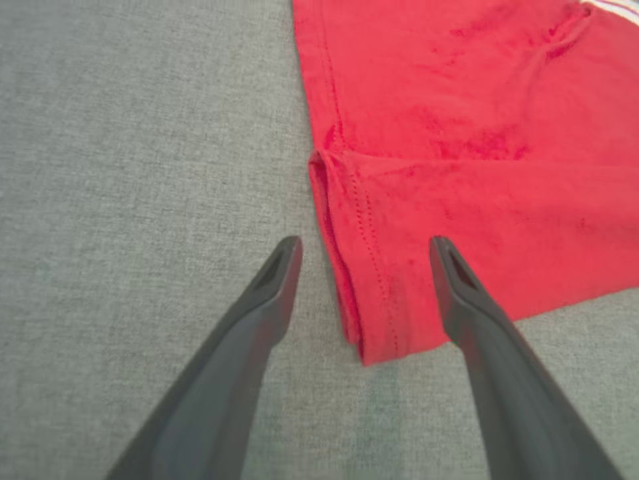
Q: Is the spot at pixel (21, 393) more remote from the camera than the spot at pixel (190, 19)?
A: No
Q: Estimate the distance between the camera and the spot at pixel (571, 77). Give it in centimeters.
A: 19.1 cm
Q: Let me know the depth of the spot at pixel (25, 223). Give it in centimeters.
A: 12.9 cm
